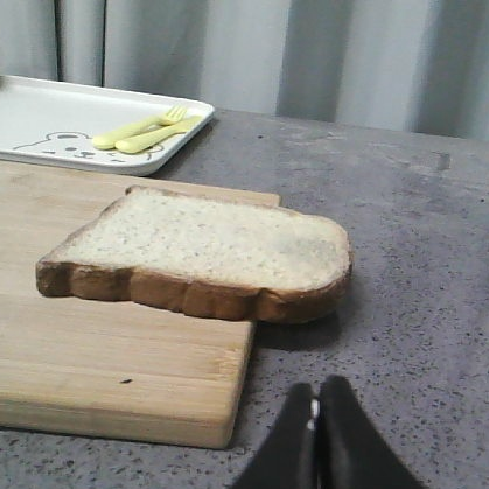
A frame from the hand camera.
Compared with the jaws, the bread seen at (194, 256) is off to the left.
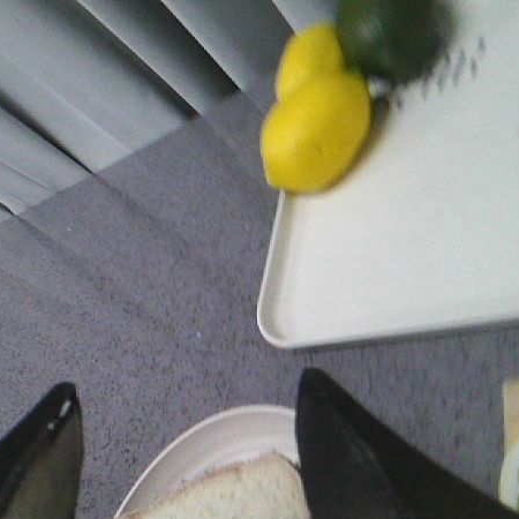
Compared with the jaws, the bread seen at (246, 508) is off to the right.
